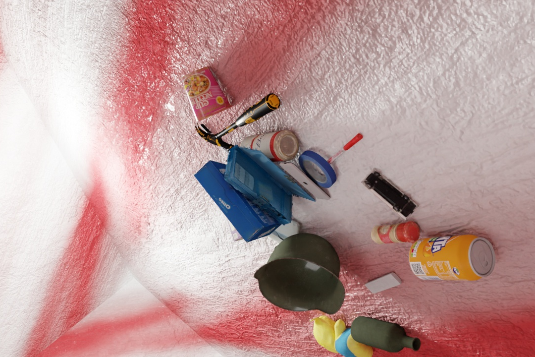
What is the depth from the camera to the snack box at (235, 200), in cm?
110.5
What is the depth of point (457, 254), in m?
0.790
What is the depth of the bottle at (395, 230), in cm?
92.9
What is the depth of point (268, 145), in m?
1.009
